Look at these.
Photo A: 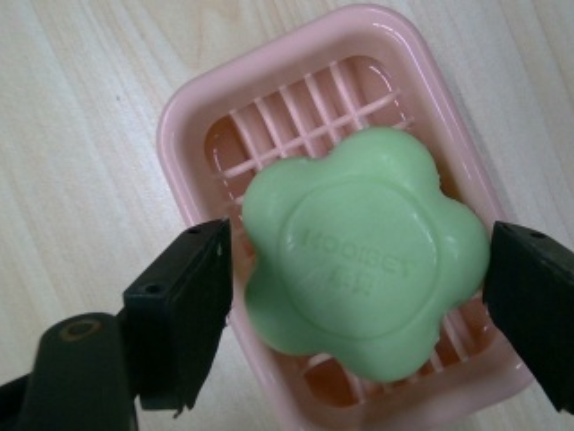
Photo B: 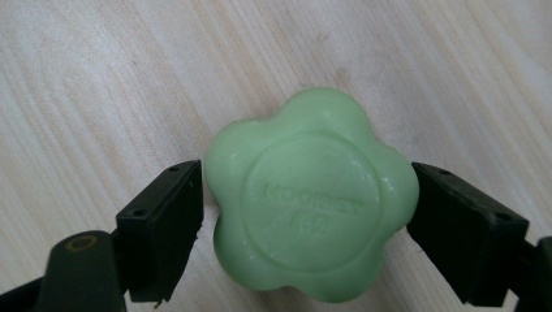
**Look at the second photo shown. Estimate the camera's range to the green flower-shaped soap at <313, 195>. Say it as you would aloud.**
three inches

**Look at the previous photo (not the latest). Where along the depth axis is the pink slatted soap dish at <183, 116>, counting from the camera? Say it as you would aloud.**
four inches

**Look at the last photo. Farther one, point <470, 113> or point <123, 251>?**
point <470, 113>

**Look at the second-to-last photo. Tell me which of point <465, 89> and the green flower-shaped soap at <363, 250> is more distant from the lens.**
point <465, 89>

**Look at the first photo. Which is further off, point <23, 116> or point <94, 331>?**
point <23, 116>

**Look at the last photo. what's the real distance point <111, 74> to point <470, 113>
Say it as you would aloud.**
six inches

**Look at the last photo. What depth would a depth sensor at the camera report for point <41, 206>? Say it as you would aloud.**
four inches

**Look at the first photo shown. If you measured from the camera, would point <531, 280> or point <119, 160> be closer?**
point <531, 280>

